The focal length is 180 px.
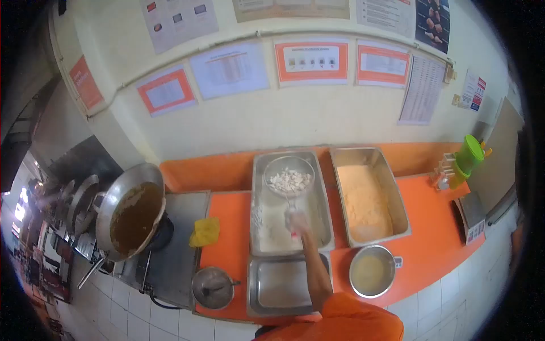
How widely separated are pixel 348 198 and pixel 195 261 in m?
0.825

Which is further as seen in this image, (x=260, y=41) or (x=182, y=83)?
(x=182, y=83)

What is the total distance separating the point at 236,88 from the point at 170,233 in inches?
31.73

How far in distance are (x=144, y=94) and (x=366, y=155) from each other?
1.213m

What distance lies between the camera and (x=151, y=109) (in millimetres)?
718

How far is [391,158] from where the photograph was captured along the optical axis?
80.3 centimetres

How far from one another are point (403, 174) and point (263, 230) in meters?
0.885

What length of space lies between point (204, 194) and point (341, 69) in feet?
3.114

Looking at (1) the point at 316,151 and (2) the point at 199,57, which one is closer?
(2) the point at 199,57

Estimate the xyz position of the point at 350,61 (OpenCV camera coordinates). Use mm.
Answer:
(354, -430, 533)

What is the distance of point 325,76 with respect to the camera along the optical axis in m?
0.604

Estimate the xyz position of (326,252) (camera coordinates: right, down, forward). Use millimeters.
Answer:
(252, 319, 587)

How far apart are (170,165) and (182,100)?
47.7cm

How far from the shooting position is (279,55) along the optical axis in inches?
21.91

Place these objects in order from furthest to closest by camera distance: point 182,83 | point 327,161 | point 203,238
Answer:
point 327,161 > point 203,238 > point 182,83

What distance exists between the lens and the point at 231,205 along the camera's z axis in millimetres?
941

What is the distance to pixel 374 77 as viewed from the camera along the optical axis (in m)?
0.552

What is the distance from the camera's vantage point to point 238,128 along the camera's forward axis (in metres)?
0.842

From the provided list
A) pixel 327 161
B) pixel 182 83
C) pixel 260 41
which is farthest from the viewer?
pixel 327 161

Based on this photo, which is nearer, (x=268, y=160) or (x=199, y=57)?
(x=199, y=57)

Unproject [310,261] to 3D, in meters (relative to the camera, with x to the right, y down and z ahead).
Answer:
(0.157, 0.293, 0.489)

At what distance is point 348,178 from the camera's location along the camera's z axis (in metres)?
0.848

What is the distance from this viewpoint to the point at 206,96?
2.307 ft
